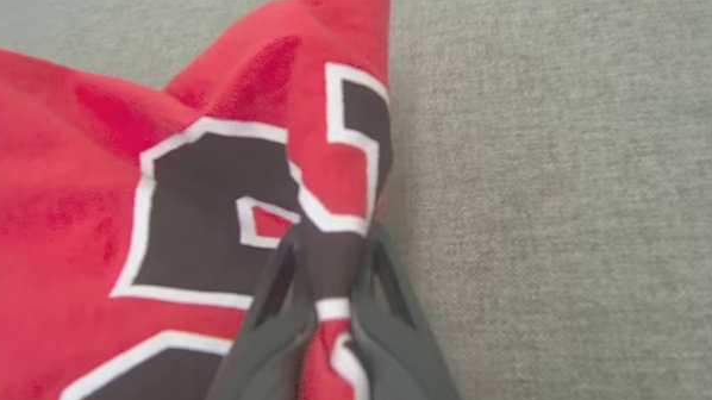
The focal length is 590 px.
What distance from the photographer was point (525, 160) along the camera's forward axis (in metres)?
0.13

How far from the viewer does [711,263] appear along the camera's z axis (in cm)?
10.6

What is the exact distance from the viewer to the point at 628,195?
11.9cm

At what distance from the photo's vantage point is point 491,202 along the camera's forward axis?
0.13 metres

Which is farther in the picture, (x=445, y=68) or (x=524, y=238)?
(x=445, y=68)

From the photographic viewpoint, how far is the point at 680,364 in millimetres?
96

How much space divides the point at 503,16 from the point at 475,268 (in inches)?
3.38

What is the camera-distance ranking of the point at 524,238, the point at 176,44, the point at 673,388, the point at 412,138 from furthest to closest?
1. the point at 176,44
2. the point at 412,138
3. the point at 524,238
4. the point at 673,388

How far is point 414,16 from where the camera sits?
0.18 meters

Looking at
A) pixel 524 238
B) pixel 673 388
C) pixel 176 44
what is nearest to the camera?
pixel 673 388

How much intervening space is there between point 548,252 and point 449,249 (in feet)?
0.06

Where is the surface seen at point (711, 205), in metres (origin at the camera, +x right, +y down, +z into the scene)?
(0.069, 0.001, 0.113)

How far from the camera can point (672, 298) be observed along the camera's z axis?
0.340 ft

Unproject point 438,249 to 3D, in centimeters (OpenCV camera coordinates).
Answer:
(1.7, 1.0, 12.1)

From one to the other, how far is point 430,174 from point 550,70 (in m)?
0.04

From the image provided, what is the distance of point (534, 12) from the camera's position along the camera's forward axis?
167 mm

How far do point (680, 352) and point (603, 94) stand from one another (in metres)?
0.07

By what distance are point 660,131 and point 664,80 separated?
0.02m

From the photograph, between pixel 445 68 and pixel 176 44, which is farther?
pixel 176 44

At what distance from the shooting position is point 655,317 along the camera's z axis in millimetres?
102

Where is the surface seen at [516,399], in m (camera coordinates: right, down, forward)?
(0.028, 0.034, 0.099)

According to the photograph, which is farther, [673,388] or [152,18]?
[152,18]

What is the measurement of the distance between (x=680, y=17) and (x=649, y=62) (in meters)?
0.02
